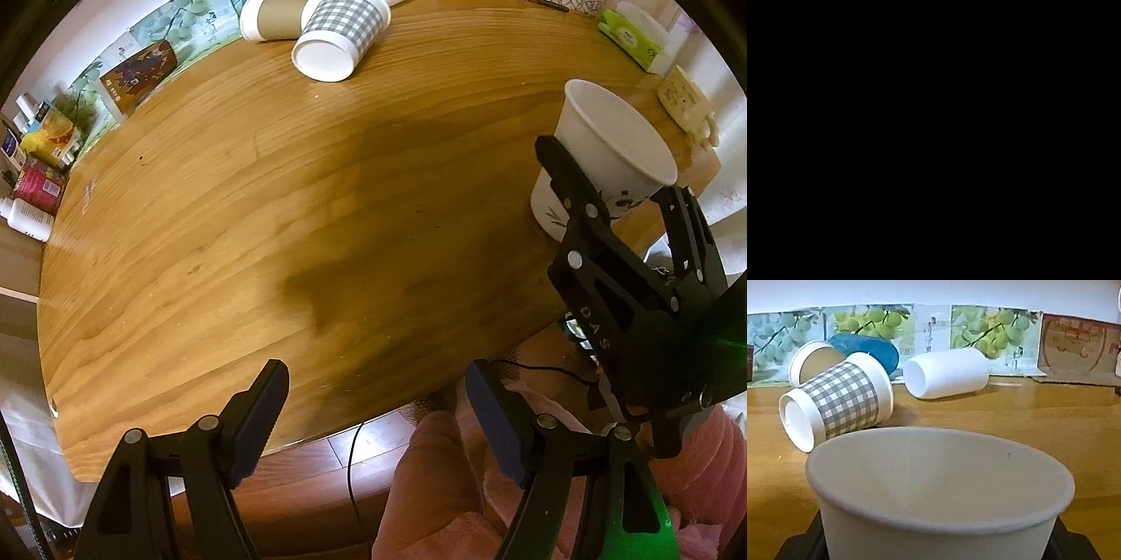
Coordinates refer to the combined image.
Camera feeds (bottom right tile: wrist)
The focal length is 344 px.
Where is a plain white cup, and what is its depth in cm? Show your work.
Pixel: (947, 373)
Edges: (903, 380), (990, 365)
Span in the image = √((990 − 903)² + (380 − 365)²) = 88 px
Actual span ≈ 11.0 cm
Depth = focal length × actual span ÷ span in the image = 344 × 11.0 ÷ 88 = 43.0 cm
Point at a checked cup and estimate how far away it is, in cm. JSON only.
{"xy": [838, 405], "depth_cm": 26.8}
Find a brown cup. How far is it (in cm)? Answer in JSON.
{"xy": [813, 363], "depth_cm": 36.7}
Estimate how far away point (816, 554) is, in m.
0.083
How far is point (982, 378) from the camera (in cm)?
42.4
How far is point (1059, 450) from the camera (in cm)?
29.8
